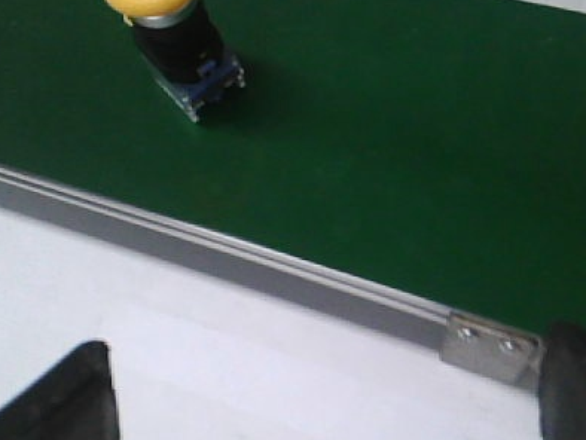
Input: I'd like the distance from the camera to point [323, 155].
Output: about 30.6 centimetres
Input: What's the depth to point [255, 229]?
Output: about 29.6 centimetres
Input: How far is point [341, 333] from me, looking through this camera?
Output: about 34.7 centimetres
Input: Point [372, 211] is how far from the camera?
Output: about 29.3 centimetres
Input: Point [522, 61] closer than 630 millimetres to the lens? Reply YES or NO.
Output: YES
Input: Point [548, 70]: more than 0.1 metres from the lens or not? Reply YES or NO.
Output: YES
